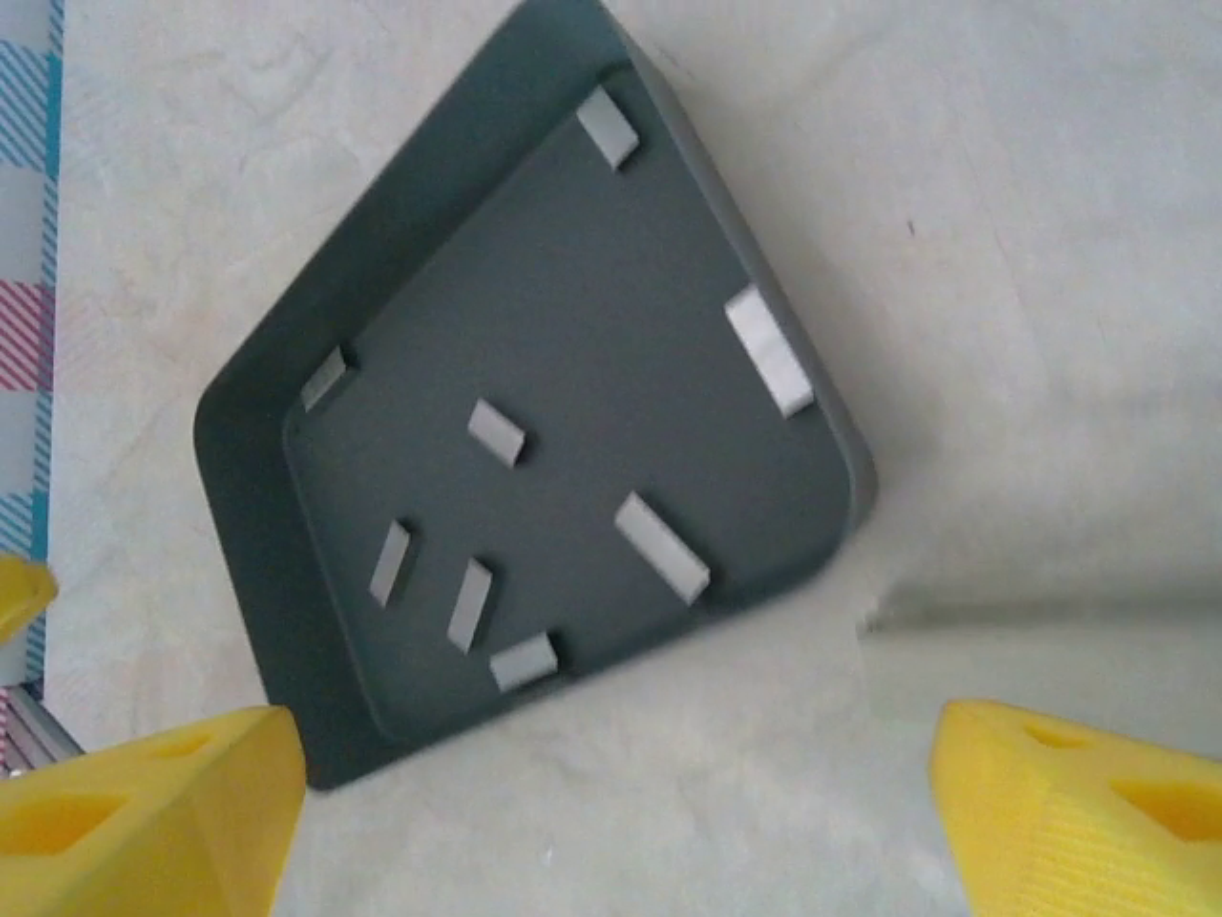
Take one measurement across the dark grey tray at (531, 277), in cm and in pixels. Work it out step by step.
Actual size: about 18.7 cm
Edge pixels: (375, 181), (610, 662)
Apparent size = sqrt((610 - 375)^2 + (662 - 181)^2) = 535 px
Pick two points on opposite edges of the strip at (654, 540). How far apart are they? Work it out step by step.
Actual size: about 3.8 cm
Edge pixels: (622, 507), (701, 589)
Apparent size = sqrt((701 - 622)^2 + (589 - 507)^2) = 114 px
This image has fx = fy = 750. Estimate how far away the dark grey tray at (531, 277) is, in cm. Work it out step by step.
Distance from the camera = focal length * actual size / apparent size = 750 * 18.7 / 535 = 26.2 cm
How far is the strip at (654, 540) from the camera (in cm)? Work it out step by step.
Distance from the camera = focal length * actual size / apparent size = 750 * 3.8 / 114 = 25.0 cm
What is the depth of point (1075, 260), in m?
0.172
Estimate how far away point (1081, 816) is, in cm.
6.5
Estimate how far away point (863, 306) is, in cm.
20.1
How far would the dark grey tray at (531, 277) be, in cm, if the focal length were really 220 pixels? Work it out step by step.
Distance from the camera = focal length * actual size / apparent size = 220 * 18.7 / 535 = 7.7 cm
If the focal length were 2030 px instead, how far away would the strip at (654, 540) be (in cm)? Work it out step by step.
Distance from the camera = focal length * actual size / apparent size = 2030 * 3.8 / 114 = 67.7 cm
